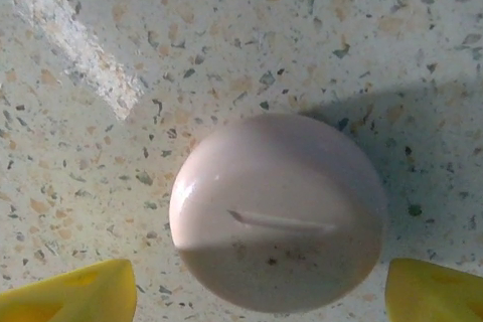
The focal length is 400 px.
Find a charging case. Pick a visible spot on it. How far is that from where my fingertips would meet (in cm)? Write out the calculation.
Where the fingertips would meet: pixel (259, 278), depth ≈ 9.3 cm
Charging case: pixel (278, 211), depth ≈ 8.0 cm
Forward = object depth - fingertip depth = 8.0 - 9.3 = -1.3 cm
Right of the fingertips ≈ 0.4 cm
Down from the fingertips ≈ -1.8 cm
Straight-line distance = sqrt(forward^2 + right^2 + down^2) = sqrt((-1.3)^2 + 0.4^2 + (-1.8)^2) = 2.3 cm
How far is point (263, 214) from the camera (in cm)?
8.1
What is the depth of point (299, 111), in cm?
9.3
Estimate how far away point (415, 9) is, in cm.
8.3
